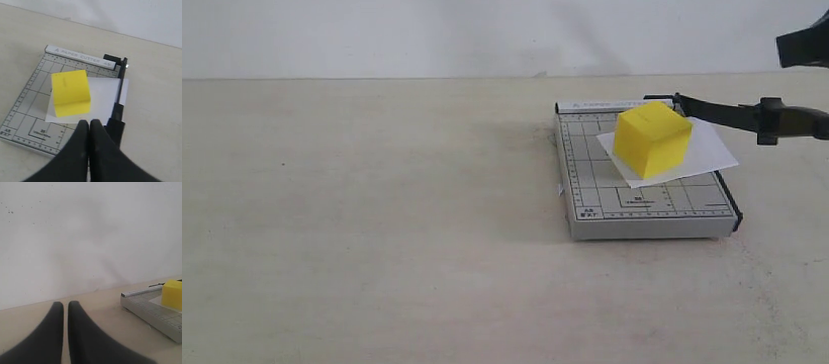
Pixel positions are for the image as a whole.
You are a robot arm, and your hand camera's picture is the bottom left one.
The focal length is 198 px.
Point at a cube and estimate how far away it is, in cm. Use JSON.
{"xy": [177, 295], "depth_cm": 55.0}
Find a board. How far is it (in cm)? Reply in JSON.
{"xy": [163, 319], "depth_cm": 51.0}
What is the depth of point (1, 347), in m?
0.51
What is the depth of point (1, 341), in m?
0.53
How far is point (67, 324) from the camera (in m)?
0.11
